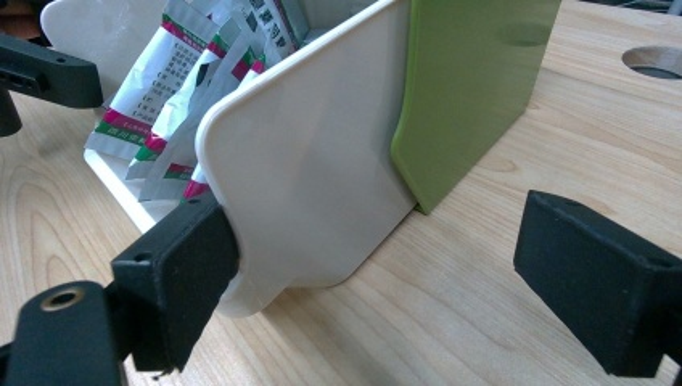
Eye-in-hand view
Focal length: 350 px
What's the z-distance of the point located at <475, 89> from the camera?
It's about 15.5 cm away.
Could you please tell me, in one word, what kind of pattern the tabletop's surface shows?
Woodgrain
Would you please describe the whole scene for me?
A white and green plastic container lies on a light wooden table, with several printed packets inside its white part. Black gripper parts reach in from the left and right sides of the view. There is also a round hole in the table near the upper right.
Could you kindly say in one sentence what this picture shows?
The picture shows black gripper fingers near a white and green plastic container holding printed packets on a wooden table.
Depth reading at the tray located at <314, 176>?
That's 9.6 cm.
